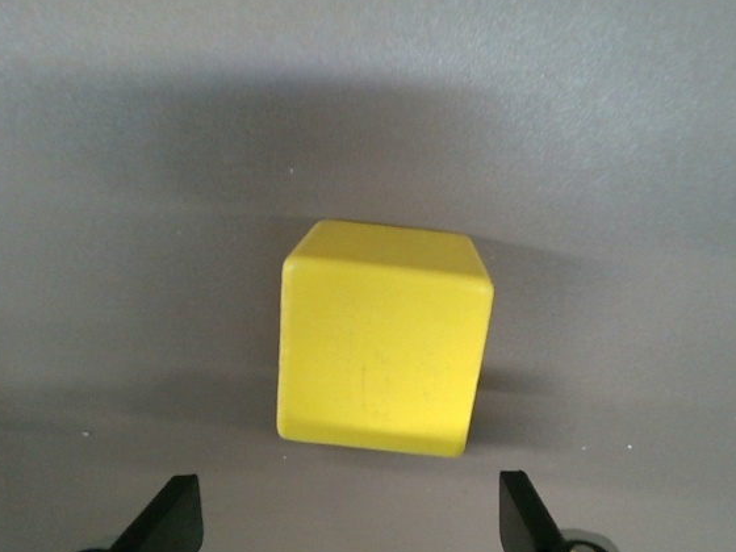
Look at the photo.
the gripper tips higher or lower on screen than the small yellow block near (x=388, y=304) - Lower
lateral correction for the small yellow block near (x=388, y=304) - Right
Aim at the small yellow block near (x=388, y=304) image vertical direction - Up
